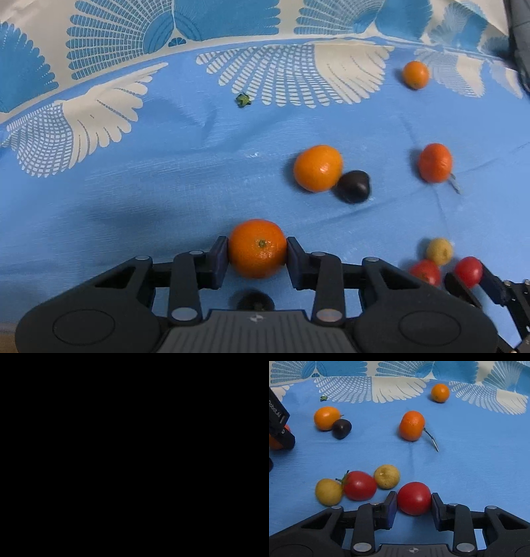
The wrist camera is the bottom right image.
Input: Measure the width of the smaller mandarin at column 440, row 393 from the image. No need to be exact.
Output: 4 cm.
Input: What's farther from the viewpoint: the dark plum at column 341, row 428 or the red tomato at column 414, row 498?
1) the red tomato
2) the dark plum
Output: 2)
